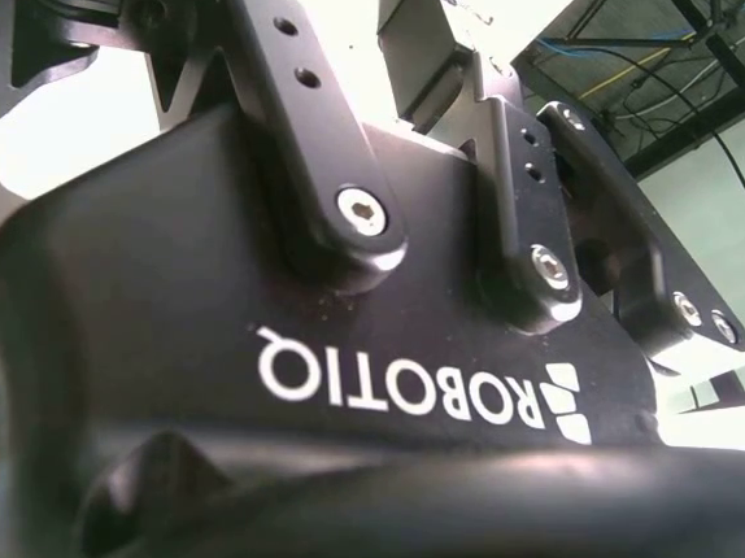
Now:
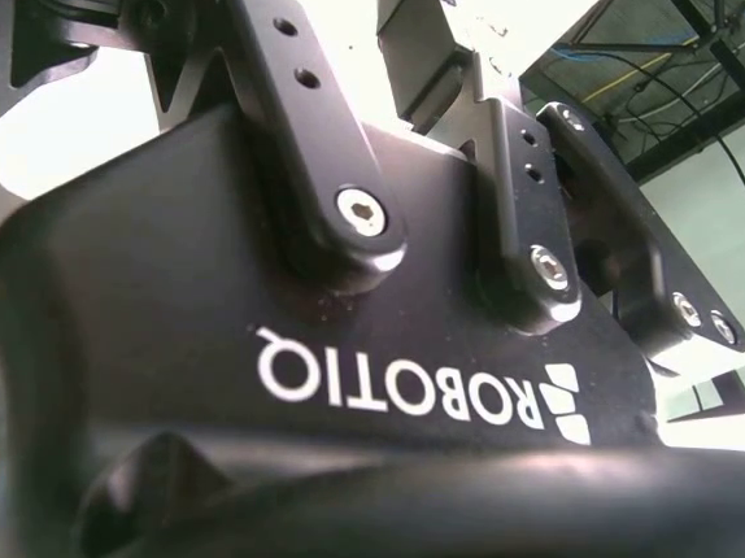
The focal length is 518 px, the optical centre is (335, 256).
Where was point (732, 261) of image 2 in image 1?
[730, 258]
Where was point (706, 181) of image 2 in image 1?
[704, 178]
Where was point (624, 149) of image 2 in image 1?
[622, 146]
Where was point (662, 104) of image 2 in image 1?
[660, 101]
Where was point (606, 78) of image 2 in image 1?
[604, 75]
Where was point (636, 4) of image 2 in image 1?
out of view
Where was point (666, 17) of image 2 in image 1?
[663, 12]
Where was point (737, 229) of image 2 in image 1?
[735, 226]
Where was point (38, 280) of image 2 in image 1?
on the gripper
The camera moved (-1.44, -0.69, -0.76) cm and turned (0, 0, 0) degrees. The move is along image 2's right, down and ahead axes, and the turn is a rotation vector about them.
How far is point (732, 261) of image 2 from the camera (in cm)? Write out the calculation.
Same point in image 1: (730, 258)
Lens distortion: too large to triangulate
Depth ≈ 150.8 cm
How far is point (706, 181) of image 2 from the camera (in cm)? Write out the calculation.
Same point in image 1: (704, 178)
Lens distortion: small
Corrected for the turn = (704, 178) rotated by (0, 0, 0) degrees = (704, 178)
Shift in y = 178 − 181 = -3 px, too small to triangulate
Depth ≈ 147.4 cm
